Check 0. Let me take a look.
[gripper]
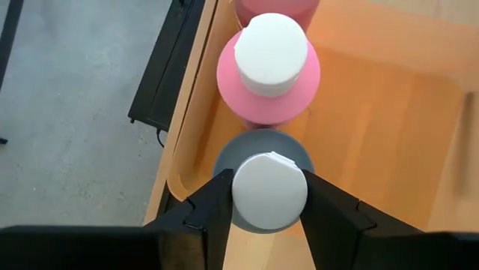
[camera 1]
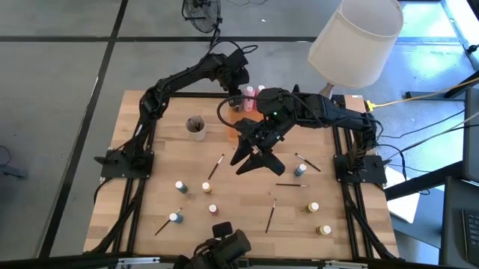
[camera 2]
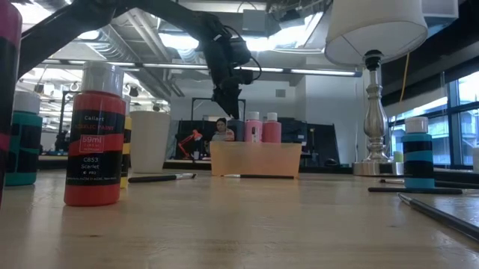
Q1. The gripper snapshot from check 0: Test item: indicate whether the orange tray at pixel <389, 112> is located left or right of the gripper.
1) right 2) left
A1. 1

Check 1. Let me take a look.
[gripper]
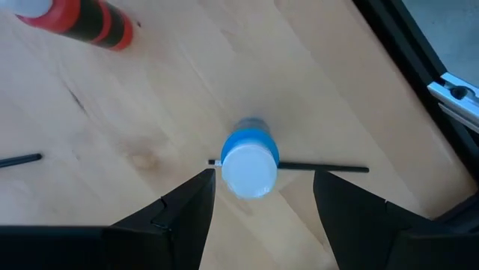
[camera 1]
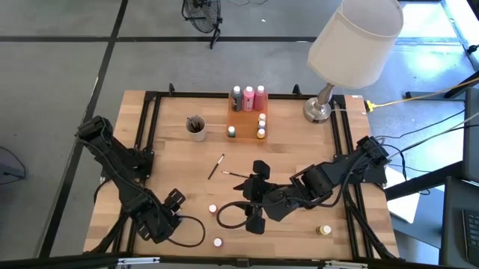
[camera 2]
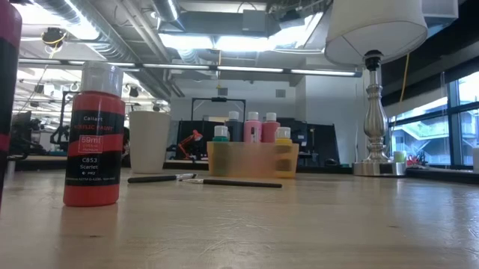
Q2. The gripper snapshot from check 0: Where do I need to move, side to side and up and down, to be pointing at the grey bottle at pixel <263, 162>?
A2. Left 0.002 meters / up 0.017 meters

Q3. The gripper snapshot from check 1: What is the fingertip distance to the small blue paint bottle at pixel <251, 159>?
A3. 0.012 meters

